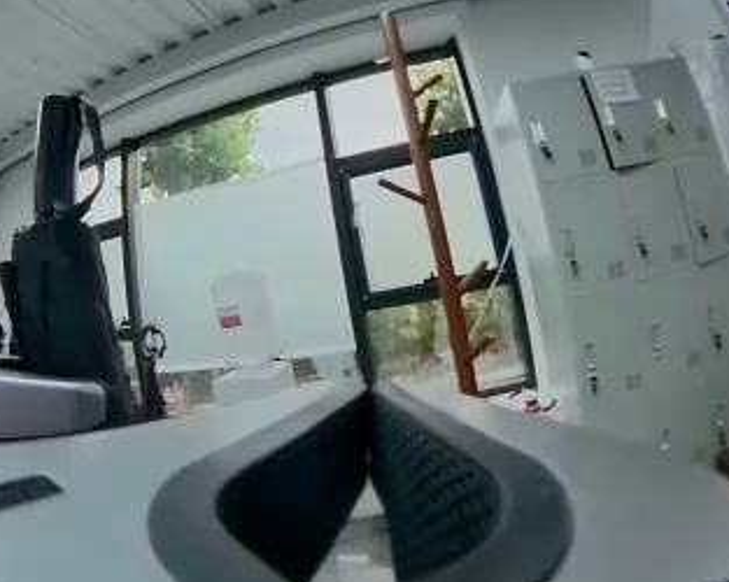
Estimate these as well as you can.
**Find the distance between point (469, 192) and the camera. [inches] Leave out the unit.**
77.7

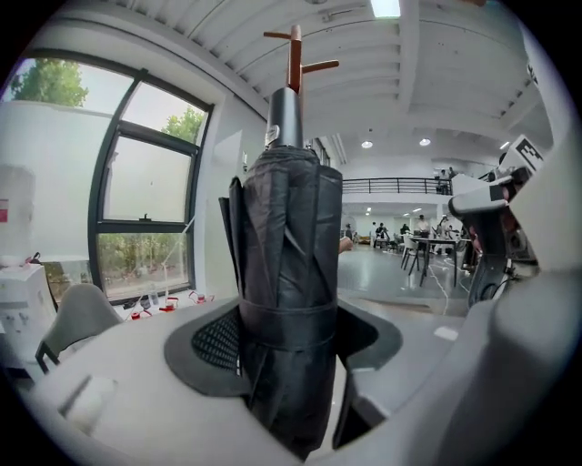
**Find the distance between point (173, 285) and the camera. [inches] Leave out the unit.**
45.0

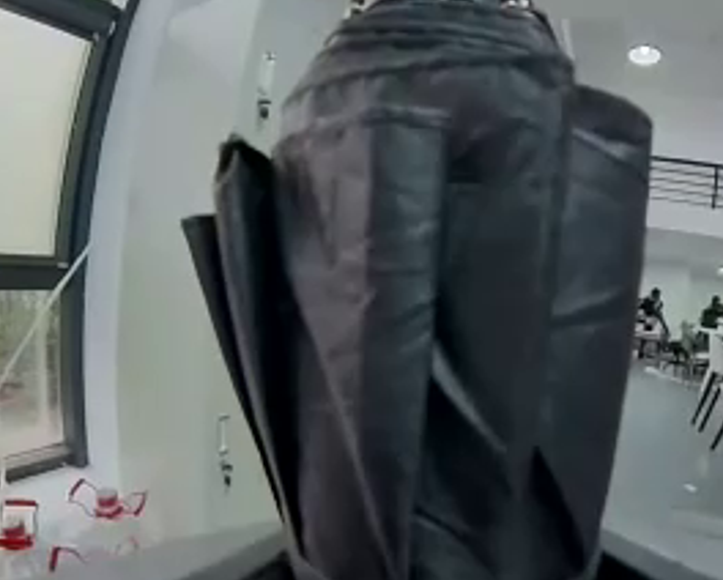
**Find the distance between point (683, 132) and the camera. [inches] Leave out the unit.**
231.1

